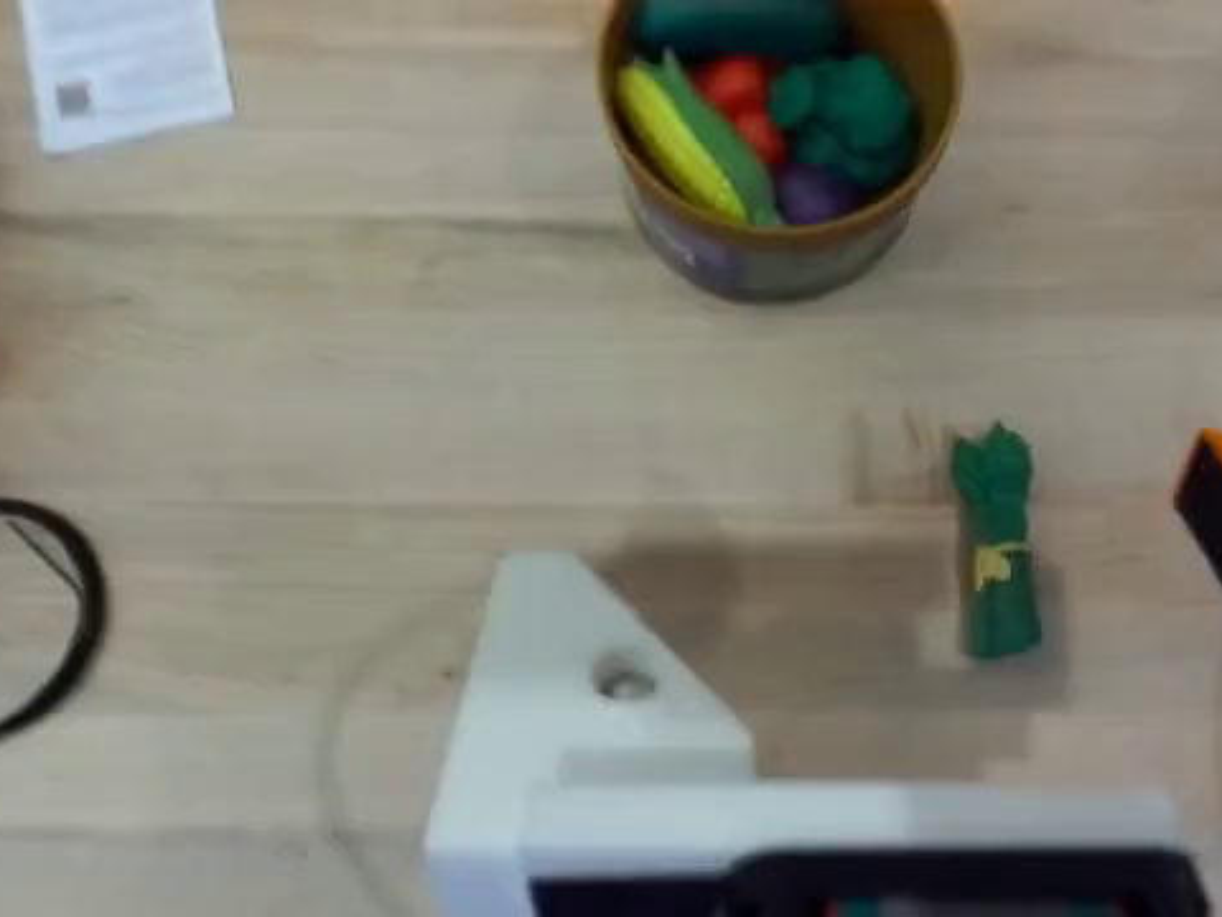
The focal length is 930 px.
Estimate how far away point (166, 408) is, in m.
0.43
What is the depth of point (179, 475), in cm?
42.0
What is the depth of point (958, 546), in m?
0.42
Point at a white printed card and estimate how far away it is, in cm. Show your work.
Position in the image: (118, 62)
Endpoints: (31, 79), (222, 50)
Size in the image = √((222 - 31)² + (79 - 50)²) = 193 px
Real size ≈ 9.6 cm
Distance = focal length · real size / size in the image = 930 · 9.6 / 193 = 46.3 cm
